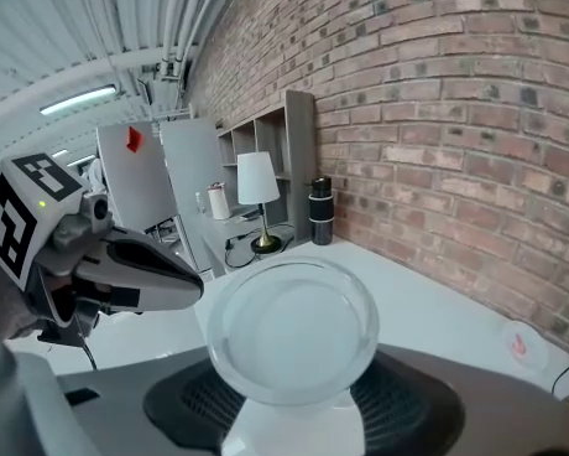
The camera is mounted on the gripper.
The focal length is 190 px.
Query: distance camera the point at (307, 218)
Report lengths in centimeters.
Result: 79.7 cm
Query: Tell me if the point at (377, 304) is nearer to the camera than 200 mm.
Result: no
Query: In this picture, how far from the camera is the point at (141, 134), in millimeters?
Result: 1226 mm
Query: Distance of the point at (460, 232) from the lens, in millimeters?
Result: 365 mm
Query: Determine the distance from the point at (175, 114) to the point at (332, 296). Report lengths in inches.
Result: 121.7 in
